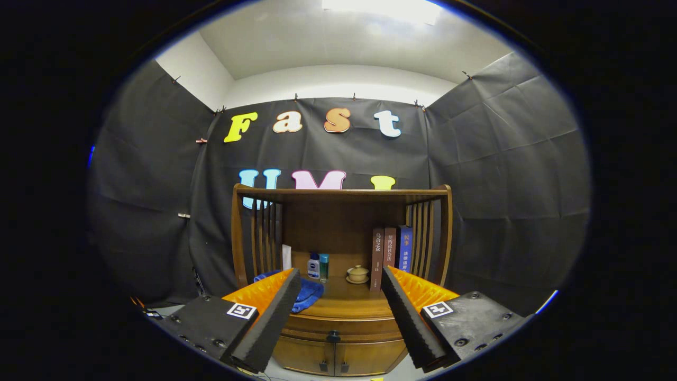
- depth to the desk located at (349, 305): 43.4 cm
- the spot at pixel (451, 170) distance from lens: 96.6 cm
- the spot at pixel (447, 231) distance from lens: 36.9 cm
